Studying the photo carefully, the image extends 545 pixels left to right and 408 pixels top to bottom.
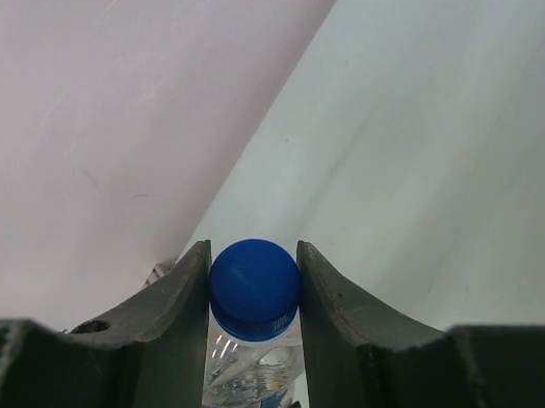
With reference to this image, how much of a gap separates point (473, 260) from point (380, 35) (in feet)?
1.382

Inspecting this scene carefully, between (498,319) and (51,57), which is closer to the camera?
(498,319)

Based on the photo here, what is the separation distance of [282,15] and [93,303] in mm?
713

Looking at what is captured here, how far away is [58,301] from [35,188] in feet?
0.798

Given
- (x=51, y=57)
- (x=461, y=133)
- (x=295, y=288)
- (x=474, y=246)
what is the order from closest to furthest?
1. (x=295, y=288)
2. (x=474, y=246)
3. (x=461, y=133)
4. (x=51, y=57)

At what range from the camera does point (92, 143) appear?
28.30 inches

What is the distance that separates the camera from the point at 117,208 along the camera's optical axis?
30.99 inches

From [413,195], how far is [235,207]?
0.354 meters

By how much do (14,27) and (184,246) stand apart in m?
0.513

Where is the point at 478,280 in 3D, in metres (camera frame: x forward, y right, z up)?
(0.426, 0.214, -0.080)

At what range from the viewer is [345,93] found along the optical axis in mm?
685

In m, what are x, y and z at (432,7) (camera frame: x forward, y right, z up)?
(0.627, 0.245, 0.302)

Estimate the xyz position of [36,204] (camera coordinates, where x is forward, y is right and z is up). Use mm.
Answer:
(704, -419, 0)

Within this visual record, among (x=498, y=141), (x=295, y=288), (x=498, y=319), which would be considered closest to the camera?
(x=295, y=288)

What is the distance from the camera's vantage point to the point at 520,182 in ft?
1.434

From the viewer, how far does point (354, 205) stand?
579 mm

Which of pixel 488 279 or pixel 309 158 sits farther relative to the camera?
pixel 309 158

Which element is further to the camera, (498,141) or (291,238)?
(291,238)

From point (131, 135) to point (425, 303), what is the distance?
0.577 m

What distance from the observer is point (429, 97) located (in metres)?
0.565

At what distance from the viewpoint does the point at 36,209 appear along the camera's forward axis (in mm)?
708

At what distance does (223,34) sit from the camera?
2.540 ft

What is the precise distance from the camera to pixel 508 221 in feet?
1.411
